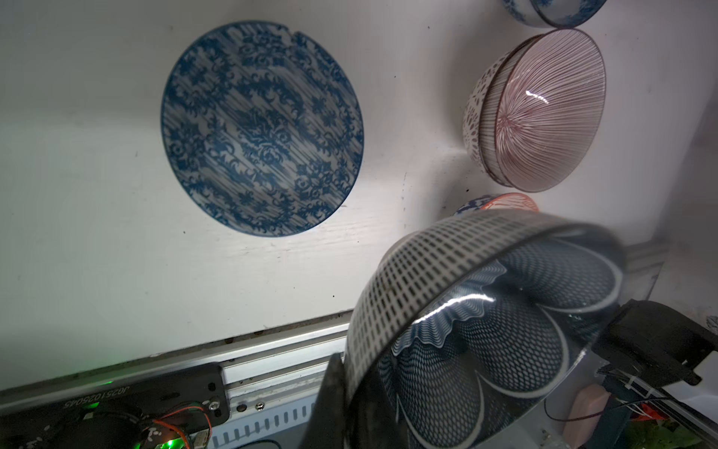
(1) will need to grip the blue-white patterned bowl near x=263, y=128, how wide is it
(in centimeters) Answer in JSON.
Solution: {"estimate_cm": 11.6}
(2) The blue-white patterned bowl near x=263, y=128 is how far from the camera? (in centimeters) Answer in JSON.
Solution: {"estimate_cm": 19.4}
